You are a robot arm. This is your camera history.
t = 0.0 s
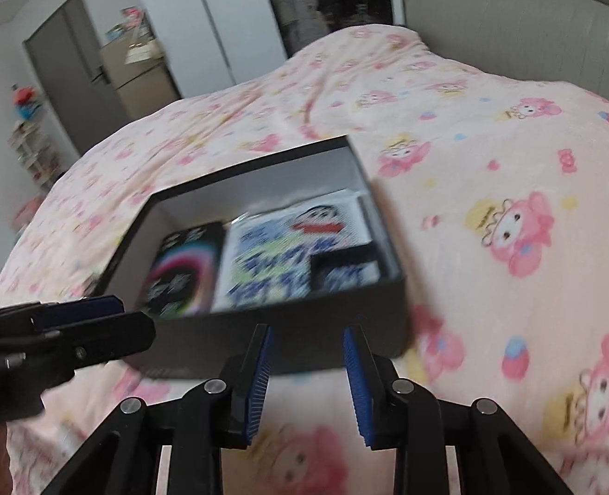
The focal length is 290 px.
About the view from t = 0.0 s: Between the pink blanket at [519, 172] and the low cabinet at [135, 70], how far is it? Best guess: 223.1cm.
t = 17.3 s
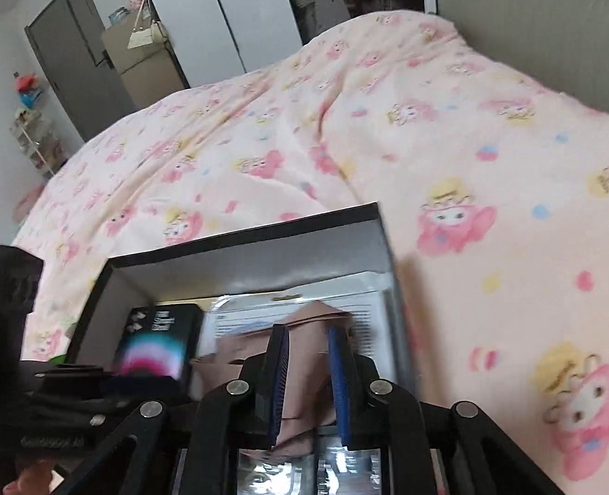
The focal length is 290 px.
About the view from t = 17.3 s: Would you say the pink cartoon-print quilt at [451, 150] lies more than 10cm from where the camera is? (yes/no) yes
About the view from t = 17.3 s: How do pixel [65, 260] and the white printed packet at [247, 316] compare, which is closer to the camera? The nearer one is the white printed packet at [247, 316].
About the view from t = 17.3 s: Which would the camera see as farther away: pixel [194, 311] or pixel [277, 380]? Pixel [194, 311] sits farther back.
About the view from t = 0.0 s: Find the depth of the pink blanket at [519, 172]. It's about 22.8cm away.
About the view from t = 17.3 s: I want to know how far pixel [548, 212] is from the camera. Pixel [548, 212] sits about 18.1cm away.
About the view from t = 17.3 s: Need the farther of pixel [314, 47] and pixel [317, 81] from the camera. Pixel [314, 47] is deeper.
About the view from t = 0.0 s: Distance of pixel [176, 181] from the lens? Roughly 58.0cm.
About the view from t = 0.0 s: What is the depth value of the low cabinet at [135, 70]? About 148.2cm from the camera.
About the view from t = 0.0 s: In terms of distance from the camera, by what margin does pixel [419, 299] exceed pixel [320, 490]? 7.8cm.
